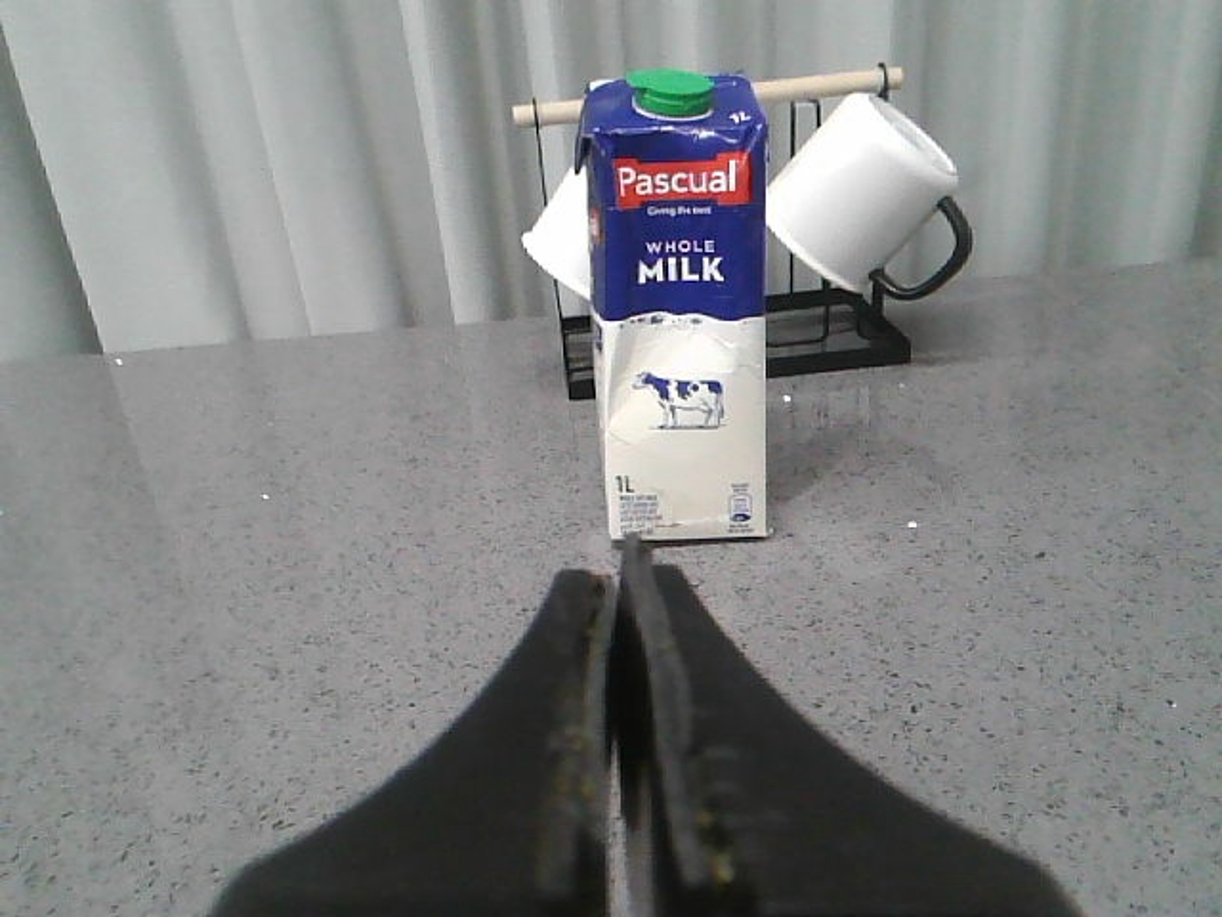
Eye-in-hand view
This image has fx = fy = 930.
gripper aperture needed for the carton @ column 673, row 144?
0.072 metres

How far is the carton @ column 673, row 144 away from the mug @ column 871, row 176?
0.212 metres

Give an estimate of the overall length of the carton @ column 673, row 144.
0.206 metres

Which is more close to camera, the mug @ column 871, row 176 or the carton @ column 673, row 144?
the carton

